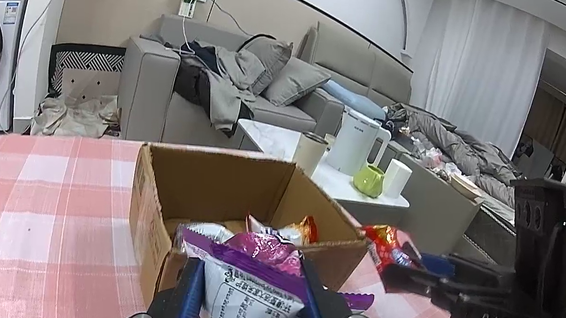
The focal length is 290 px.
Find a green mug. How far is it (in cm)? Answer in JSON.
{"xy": [369, 179], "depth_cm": 114.1}
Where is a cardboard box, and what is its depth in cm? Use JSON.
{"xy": [178, 184], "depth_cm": 39.1}
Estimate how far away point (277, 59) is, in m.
2.122
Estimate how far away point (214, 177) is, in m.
0.407
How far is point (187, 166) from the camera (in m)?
0.382
